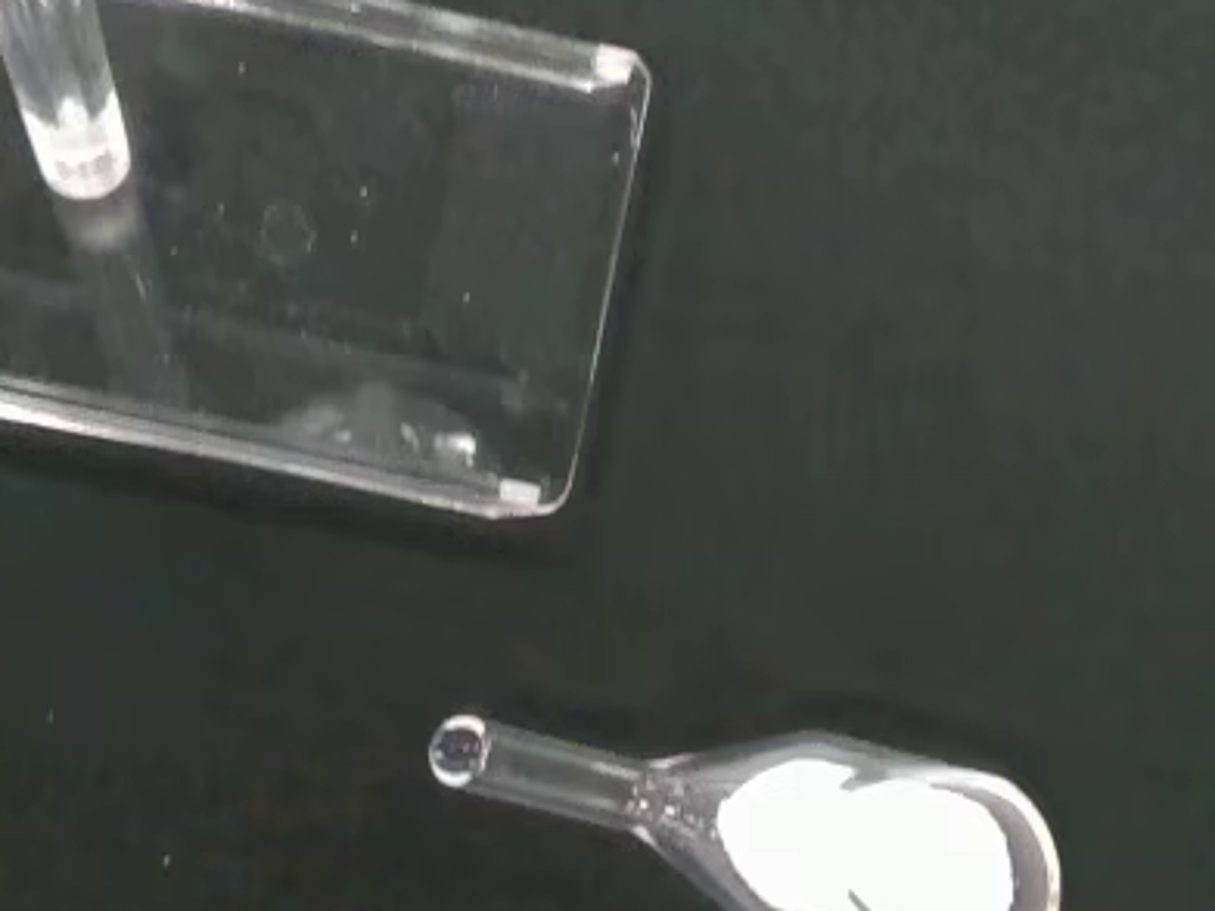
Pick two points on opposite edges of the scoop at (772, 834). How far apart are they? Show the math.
Actual span: about 10.9 cm
Opposite edges: (429, 748), (1062, 907)
Span in pixels = sqrt((1062 - 429)^2 + (907 - 748)^2) = 653 px
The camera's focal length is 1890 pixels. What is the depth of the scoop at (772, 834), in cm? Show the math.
Depth = focal length * actual span / span in pixels = 1890 * 10.9 / 653 = 31.5 cm
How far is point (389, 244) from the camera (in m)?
0.358
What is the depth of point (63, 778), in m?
0.316
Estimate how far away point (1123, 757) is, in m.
0.341
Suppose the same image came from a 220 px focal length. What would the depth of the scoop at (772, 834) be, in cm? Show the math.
Depth = focal length * actual span / span in pixels = 220 * 10.9 / 653 = 3.7 cm
